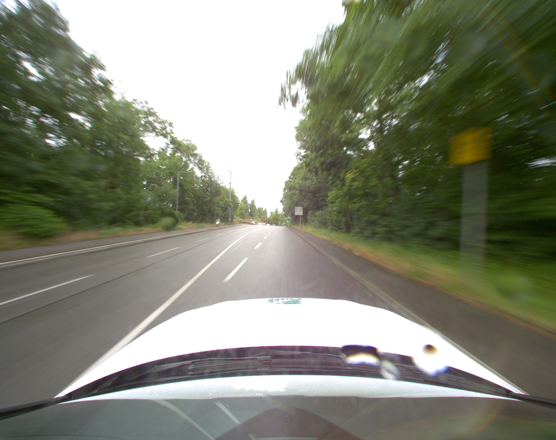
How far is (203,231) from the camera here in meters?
26.1

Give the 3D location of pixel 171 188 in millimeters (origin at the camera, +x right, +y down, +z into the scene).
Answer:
(-14844, -3965, 28018)

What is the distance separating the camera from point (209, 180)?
134 ft

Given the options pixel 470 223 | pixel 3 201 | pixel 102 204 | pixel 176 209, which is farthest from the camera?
pixel 176 209

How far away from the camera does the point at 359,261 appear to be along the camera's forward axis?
22.8 feet

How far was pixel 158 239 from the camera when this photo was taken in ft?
52.6

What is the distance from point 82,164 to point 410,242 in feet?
62.5

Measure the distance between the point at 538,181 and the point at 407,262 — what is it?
299 cm

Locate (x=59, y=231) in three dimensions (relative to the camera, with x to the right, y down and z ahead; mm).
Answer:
(-12195, 665, 11420)

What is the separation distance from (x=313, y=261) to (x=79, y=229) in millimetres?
17213

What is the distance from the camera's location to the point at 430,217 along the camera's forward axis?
676 cm

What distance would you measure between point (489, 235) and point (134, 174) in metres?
26.0

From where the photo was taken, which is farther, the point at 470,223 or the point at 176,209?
the point at 176,209

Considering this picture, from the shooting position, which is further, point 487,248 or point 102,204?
point 102,204

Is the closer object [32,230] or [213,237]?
[32,230]

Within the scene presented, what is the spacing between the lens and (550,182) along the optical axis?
4.02m

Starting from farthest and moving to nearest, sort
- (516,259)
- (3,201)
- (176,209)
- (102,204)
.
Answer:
(176,209) > (102,204) > (3,201) > (516,259)

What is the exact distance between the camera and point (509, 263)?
16.2 ft

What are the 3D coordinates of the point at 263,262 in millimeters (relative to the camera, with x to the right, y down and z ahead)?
(-659, 1516, 7314)

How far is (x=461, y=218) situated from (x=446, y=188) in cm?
97

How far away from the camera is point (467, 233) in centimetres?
592

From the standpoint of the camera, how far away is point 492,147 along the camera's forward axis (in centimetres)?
718

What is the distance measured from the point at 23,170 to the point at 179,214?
783 inches
